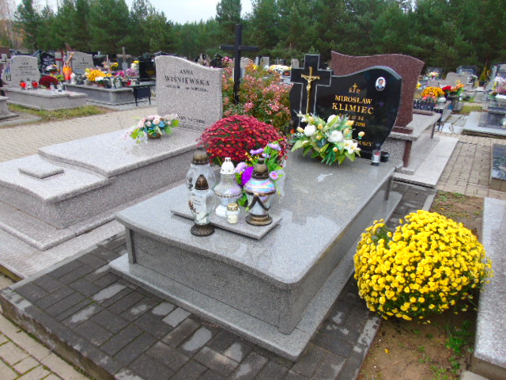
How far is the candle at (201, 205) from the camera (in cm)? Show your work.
Edges: (201, 174), (201, 237)
Actual size ≈ 36.1 cm
Size in the image = 237 − 174 = 63 px
Focal length ≈ 370 px
Distance = focal length × actual size ÷ size in the image = 370 × 36.1 ÷ 63 = 212.0 cm
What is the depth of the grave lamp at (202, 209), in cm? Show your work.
Edges: (201, 174), (200, 237)
Actual size ≈ 36.1 cm
Size in the image = √((201 − 200)² + (237 − 174)²) = 63 px
Distance = focal length × actual size ÷ size in the image = 370 × 36.1 ÷ 63 = 212.0 cm
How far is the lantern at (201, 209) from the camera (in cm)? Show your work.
Edges: (201, 174), (201, 237)
Actual size ≈ 36.1 cm
Size in the image = 237 − 174 = 63 px
Distance = focal length × actual size ÷ size in the image = 370 × 36.1 ÷ 63 = 212.0 cm
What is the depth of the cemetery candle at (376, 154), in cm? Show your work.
Edges: (377, 143), (375, 166)
Actual size ≈ 21.5 cm
Size in the image = √((377 − 375)² + (166 − 143)²) = 23 px
Distance = focal length × actual size ÷ size in the image = 370 × 21.5 ÷ 23 = 345.9 cm
